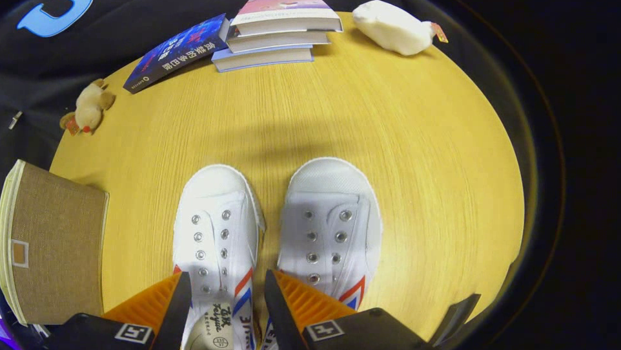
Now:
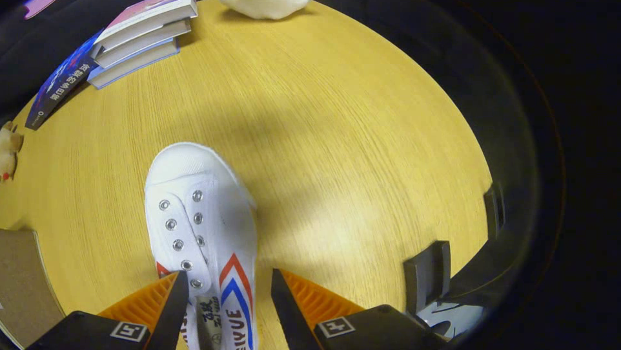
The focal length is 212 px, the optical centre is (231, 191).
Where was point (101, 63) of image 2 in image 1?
[231, 46]
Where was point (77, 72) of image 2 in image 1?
[200, 48]
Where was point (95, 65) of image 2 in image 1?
[223, 47]
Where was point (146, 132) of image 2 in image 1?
[277, 131]
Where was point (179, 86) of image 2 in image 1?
[317, 95]
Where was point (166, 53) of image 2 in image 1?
[300, 57]
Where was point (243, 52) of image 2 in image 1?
[378, 79]
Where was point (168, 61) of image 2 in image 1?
[303, 66]
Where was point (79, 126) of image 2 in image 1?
[191, 102]
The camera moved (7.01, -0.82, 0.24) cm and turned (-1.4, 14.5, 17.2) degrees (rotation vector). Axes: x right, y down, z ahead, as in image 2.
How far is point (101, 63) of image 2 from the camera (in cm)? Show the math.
Match in image 1: (231, 46)
Lens distortion: too large to triangulate
Depth ≈ 23.1 cm
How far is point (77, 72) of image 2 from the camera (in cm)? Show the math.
Match in image 1: (200, 48)
Lens distortion: too large to triangulate
Depth ≈ 24.1 cm
